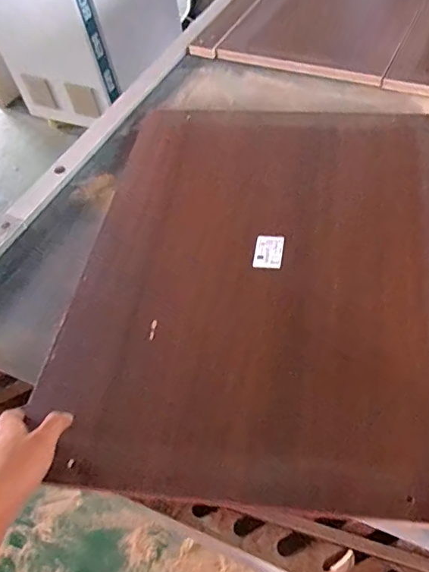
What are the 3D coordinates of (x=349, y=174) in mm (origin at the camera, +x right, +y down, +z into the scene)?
(228, -185, 791)

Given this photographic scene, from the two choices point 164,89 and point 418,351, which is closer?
point 418,351

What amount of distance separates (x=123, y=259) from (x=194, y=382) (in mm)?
248

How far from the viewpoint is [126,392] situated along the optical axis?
61.1 cm

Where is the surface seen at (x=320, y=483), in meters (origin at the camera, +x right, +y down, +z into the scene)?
(0.119, 0.222, 0.501)

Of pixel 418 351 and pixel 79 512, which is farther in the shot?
pixel 79 512

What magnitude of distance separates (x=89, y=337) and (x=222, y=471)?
266 millimetres

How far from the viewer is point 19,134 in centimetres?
266.5

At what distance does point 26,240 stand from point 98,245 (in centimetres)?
14.1

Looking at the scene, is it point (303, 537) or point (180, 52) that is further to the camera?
point (180, 52)

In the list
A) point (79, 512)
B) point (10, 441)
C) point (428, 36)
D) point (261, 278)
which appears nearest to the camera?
point (10, 441)

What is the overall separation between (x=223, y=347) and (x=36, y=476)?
271 mm

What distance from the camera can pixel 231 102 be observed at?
1004 mm

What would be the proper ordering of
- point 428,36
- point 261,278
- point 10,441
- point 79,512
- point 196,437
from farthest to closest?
1. point 79,512
2. point 428,36
3. point 261,278
4. point 196,437
5. point 10,441

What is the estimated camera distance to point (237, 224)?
30.13 inches

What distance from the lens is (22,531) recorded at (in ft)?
4.731

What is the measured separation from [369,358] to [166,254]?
0.347m

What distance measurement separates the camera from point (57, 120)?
2481 millimetres

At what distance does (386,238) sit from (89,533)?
1.272 metres

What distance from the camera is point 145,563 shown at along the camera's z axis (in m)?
1.345

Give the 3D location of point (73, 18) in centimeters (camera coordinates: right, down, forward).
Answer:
(-54.6, -104.9, 207.9)

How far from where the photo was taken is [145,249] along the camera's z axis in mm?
762

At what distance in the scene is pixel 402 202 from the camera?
73.4 centimetres
